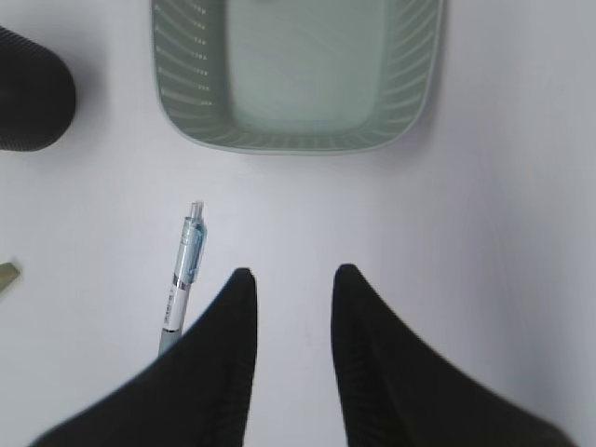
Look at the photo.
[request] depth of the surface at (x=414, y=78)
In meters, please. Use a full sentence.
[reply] Along the camera's viewing axis, the surface at (x=414, y=78) is 0.267 m out.
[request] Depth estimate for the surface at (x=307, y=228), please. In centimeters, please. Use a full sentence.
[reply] The estimated depth of the surface at (x=307, y=228) from the camera is 33.3 cm.
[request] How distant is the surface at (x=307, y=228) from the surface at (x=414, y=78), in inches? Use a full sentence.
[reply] In the real scene, the surface at (x=414, y=78) and the surface at (x=307, y=228) are separated by 5.0 in, point to point.
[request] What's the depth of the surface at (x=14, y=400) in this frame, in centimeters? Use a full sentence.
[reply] In this image, the depth of the surface at (x=14, y=400) is roughly 35.1 cm.
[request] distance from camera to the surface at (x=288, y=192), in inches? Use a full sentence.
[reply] The estimated depth of the surface at (x=288, y=192) from the camera is 13.0 in.
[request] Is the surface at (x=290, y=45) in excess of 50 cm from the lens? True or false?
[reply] False
